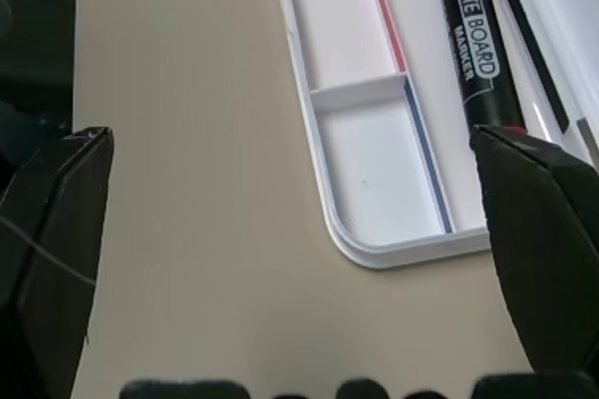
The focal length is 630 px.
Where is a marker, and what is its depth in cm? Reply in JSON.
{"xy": [484, 78], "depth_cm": 21.4}
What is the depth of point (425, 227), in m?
0.209
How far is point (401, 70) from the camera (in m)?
0.236
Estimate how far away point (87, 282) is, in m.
0.105
